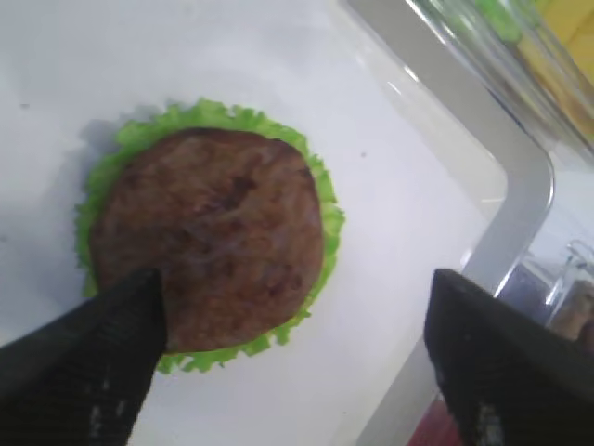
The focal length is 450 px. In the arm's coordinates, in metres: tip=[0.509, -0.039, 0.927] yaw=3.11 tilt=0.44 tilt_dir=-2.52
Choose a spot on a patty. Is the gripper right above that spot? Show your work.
Patty: at (209, 245)
Where the gripper would land: (251, 262)
Gap right in the picture ≈ -0.015 m
Gap up in the picture ≈ 0.008 m
Picture right, in the arm's axes = (cos(yaw), sin(yaw)) = (cos(3.11), sin(3.11)) = (-1.000, 0.032)
Picture up, in the arm's axes = (-sin(yaw), cos(yaw)) = (-0.032, -1.000)
Move = gap right * picture right + gap up * picture up = -0.015 * (-1.000, 0.032) + 0.008 * (-0.032, -1.000) = (0.015, -0.008) m
New position = tip + move = (0.509, -0.039) + (0.015, -0.008) = (0.524, -0.047) m
Length of the move = sqrt(0.015^2 + (-0.008)^2) = 0.017 m
Lined up (within 0.02 m)? 0.017 < 0.02, so yes
